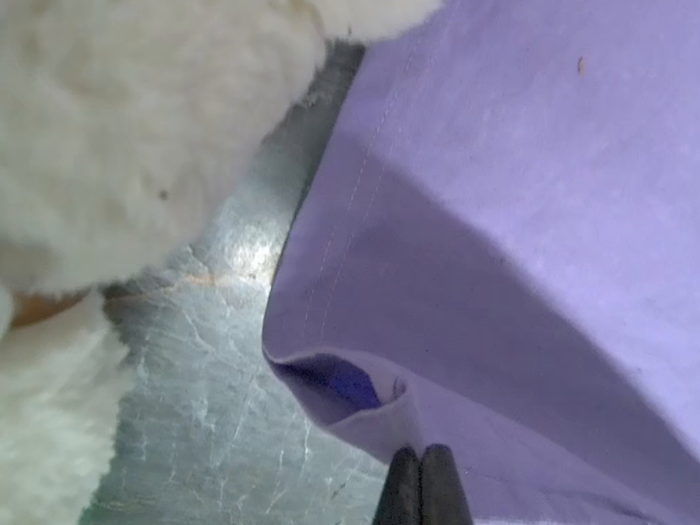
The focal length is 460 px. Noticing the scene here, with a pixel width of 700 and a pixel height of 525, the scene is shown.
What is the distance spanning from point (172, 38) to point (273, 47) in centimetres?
1.8

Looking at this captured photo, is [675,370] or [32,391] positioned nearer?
[32,391]

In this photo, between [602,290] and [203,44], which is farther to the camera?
[602,290]

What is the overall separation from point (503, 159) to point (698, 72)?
7.6 centimetres

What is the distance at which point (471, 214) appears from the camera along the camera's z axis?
16.0cm

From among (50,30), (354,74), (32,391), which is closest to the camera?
(50,30)

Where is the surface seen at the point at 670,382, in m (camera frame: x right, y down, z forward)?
(0.148, 0.052, 0.196)

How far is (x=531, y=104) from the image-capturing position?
5.70 inches

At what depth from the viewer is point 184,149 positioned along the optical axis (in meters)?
0.079

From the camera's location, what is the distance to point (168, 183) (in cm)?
8.0

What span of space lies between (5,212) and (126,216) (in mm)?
14

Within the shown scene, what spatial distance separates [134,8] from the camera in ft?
0.215

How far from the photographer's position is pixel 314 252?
0.163 m

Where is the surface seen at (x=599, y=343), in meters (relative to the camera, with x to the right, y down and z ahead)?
(0.106, 0.032, 0.184)

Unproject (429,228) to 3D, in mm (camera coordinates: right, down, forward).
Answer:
(29, -12, 162)

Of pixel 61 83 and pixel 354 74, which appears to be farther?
pixel 354 74

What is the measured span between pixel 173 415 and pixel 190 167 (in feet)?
0.429

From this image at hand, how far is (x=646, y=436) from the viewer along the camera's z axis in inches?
8.17

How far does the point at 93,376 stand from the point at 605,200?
16.5cm

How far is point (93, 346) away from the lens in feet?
0.384

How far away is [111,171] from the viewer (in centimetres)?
7.4

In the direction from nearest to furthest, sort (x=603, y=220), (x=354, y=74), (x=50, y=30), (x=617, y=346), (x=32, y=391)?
1. (x=50, y=30)
2. (x=32, y=391)
3. (x=354, y=74)
4. (x=603, y=220)
5. (x=617, y=346)

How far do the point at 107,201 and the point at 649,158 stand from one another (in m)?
0.168
